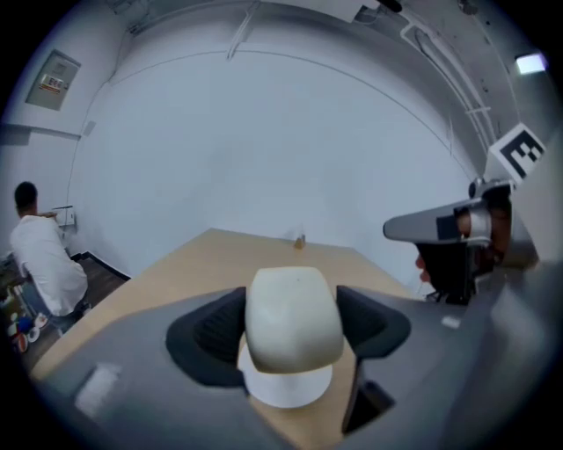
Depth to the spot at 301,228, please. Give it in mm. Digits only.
792
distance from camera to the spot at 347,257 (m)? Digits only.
0.67
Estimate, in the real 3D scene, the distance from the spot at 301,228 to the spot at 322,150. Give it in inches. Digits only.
19
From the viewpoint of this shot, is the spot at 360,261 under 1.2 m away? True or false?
true
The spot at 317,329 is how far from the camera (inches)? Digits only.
3
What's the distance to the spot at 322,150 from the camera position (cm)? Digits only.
71
